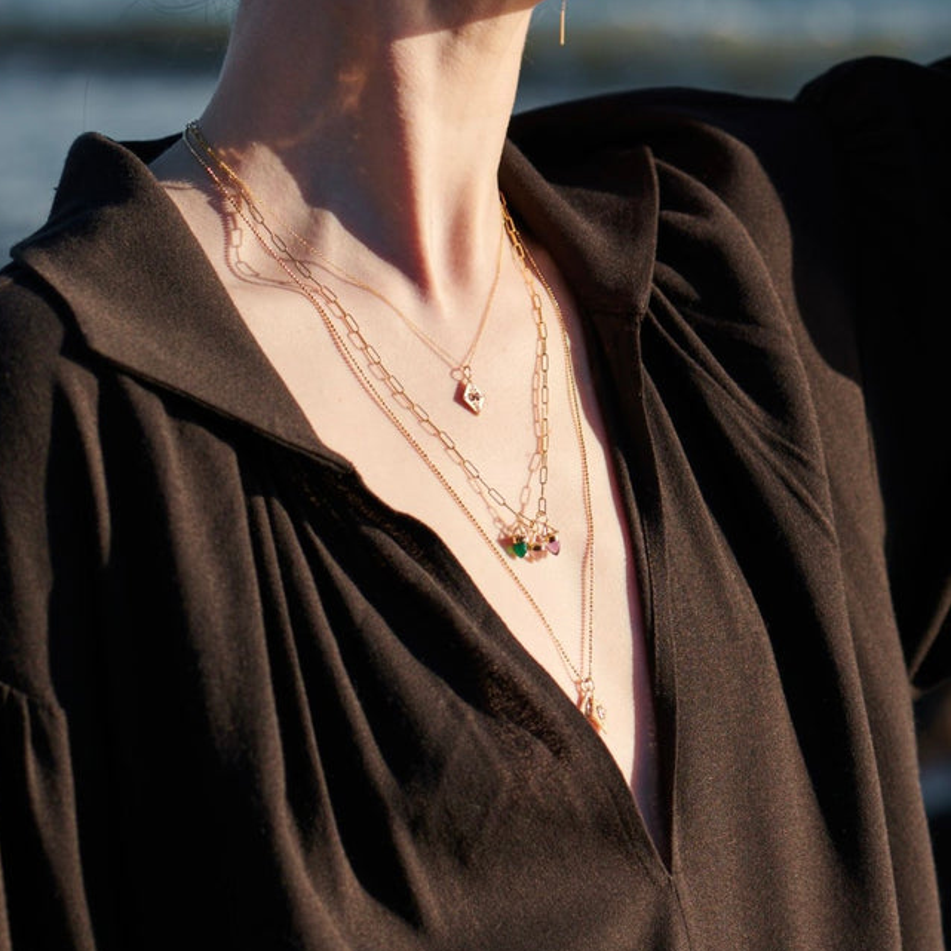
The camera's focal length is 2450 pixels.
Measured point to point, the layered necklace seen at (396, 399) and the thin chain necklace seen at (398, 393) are 0.3 cm apart.
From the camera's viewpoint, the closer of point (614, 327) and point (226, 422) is point (226, 422).
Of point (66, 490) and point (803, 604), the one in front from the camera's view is point (66, 490).
